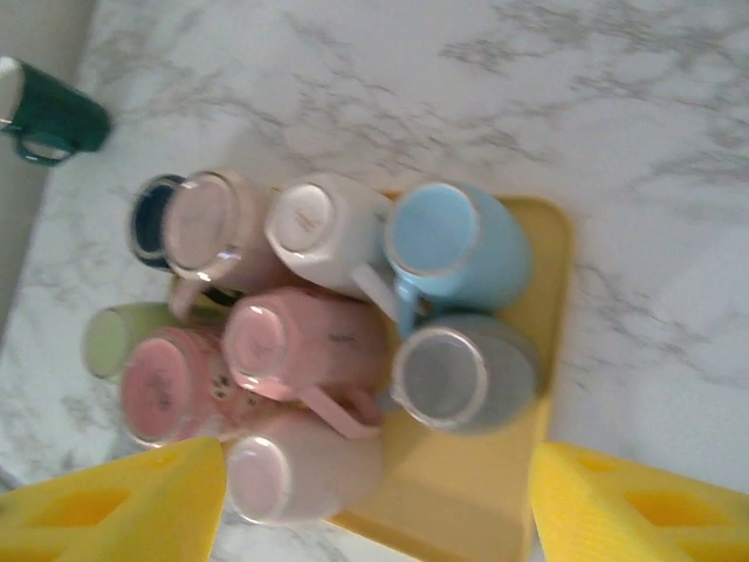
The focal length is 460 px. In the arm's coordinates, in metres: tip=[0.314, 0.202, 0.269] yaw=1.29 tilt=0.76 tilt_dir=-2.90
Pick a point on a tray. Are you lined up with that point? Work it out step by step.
Tray: at (468, 480)
Spot straight below the gripper: (529, 411)
Gap right in the picture ≈ -0.050 m
Gap up in the picture ≈ -0.051 m
Picture right, in the arm's axes = (cos(yaw), sin(yaw)) = (cos(1.29), sin(1.29)) = (0.277, 0.961)
Picture up, in the arm's axes = (-sin(yaw), cos(yaw)) = (-0.961, 0.277)
Move = gap right × picture right + gap up × picture up = -0.050 × (0.277, 0.961) + (-0.051) × (-0.961, 0.277) = (0.035, -0.062) m
Goal = tip + move = (0.314, 0.202) + (0.035, -0.062) = (0.349, 0.140) m
Length of the move = √(0.035² + (-0.062)²) = 0.071 m
Lined up (within 0.02 m)? 0.071 ≥ 0.02, so no
